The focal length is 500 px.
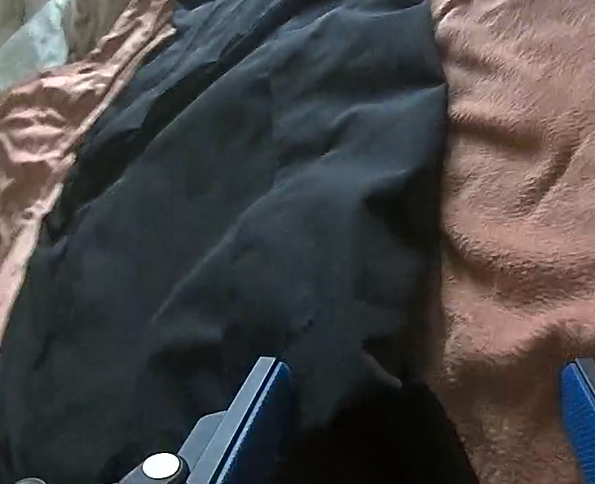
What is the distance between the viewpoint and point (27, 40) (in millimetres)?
1305

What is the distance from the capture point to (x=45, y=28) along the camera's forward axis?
1.303m

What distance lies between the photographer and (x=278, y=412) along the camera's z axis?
0.359ft

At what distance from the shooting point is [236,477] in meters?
0.084

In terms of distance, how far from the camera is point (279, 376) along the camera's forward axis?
0.114 metres

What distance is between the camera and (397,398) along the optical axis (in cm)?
12.9

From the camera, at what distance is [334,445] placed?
0.134m

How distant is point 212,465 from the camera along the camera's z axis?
0.267ft

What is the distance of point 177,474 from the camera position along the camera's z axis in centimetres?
7.8
